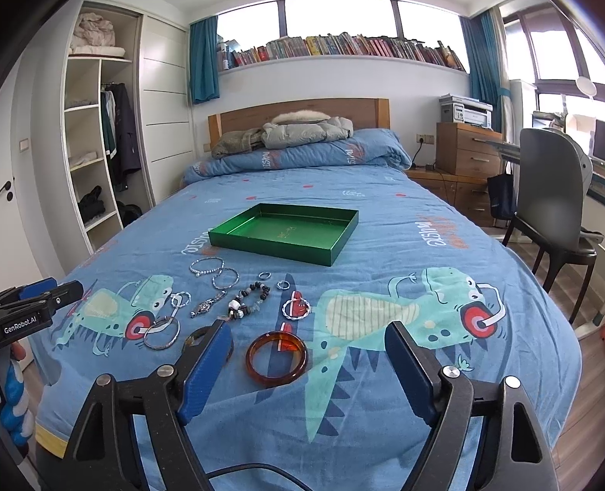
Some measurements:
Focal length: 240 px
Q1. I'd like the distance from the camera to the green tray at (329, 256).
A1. 40.9 centimetres

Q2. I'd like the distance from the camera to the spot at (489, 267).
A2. 36.2 centimetres

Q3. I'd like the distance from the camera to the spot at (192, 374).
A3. 6.9 centimetres

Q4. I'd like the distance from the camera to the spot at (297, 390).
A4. 22.2 centimetres

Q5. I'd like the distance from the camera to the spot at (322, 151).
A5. 144.0 centimetres

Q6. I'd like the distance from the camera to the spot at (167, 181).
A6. 166.0 centimetres

